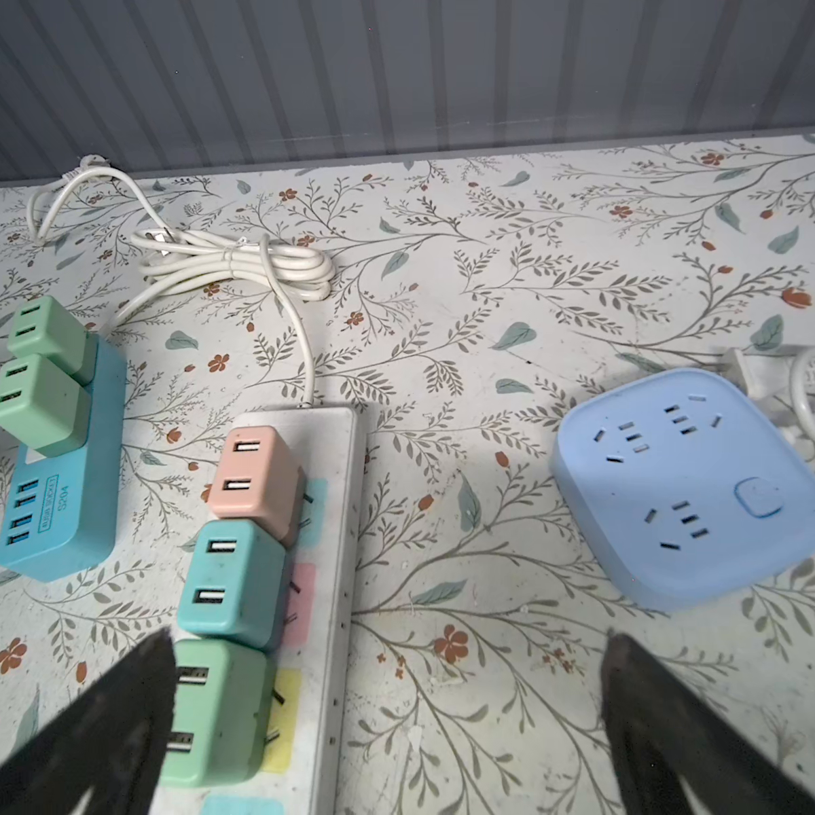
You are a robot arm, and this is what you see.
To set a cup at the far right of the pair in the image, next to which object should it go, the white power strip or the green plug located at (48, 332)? the white power strip
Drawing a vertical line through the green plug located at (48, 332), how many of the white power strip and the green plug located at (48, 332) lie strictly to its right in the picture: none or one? one
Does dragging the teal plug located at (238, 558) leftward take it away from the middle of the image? yes
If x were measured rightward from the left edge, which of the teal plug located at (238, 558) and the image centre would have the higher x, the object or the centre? the centre
